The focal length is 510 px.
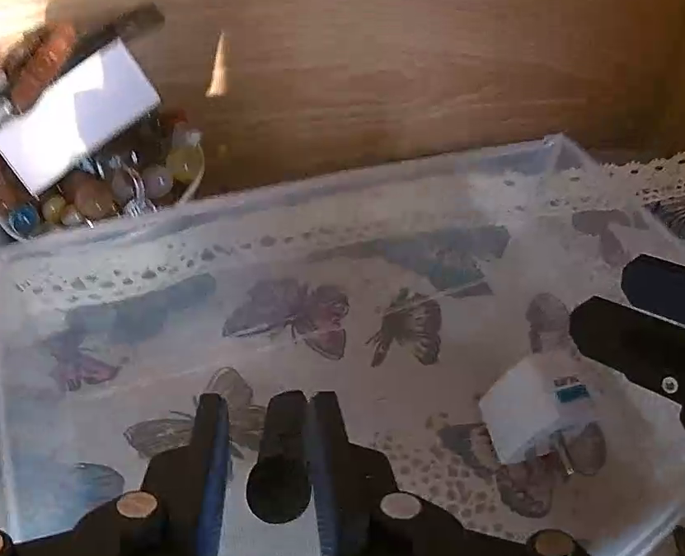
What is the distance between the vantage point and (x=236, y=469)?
0.571 feet

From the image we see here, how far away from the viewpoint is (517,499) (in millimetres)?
178

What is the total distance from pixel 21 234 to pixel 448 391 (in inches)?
7.86

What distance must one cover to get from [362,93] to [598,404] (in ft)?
0.749

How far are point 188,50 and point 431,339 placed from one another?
0.198 meters

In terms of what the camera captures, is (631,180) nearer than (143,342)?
No

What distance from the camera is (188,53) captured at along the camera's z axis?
9.88 inches

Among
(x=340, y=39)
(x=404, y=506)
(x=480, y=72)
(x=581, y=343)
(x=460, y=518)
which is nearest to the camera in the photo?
(x=404, y=506)

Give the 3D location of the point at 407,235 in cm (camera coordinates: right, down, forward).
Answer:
(3.5, -2.3, 27.1)

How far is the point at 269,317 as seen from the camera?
0.737 feet

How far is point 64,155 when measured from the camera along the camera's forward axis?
18.8 cm

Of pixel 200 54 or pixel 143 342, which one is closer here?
pixel 143 342

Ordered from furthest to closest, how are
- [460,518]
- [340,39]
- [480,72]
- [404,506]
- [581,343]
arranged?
1. [480,72]
2. [340,39]
3. [460,518]
4. [581,343]
5. [404,506]

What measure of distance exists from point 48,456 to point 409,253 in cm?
19.6

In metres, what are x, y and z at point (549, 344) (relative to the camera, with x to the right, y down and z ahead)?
(0.104, 0.032, 0.236)

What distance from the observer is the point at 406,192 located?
0.707 ft

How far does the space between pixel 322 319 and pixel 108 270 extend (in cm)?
9.8

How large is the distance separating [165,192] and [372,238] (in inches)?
4.25

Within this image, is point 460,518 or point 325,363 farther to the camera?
point 325,363

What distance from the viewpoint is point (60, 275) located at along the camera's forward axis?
0.189 meters

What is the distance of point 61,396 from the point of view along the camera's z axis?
0.179m

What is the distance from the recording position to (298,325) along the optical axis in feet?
0.735

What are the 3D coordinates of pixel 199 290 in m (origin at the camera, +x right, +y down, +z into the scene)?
(-0.066, 0.006, 0.229)
